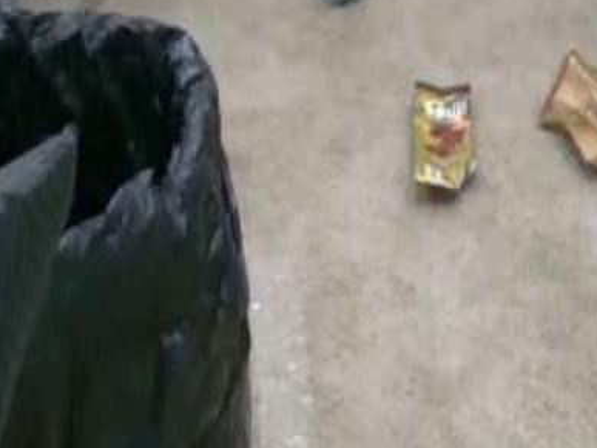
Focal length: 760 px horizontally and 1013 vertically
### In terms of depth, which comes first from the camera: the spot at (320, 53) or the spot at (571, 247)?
The spot at (571, 247).

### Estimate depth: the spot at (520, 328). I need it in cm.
68.5cm.

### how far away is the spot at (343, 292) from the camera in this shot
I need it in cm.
74.0cm.

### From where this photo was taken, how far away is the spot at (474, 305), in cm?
71.3cm.

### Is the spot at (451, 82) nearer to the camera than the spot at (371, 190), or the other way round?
The spot at (371, 190).

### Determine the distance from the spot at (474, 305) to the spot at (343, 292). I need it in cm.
12.5cm.

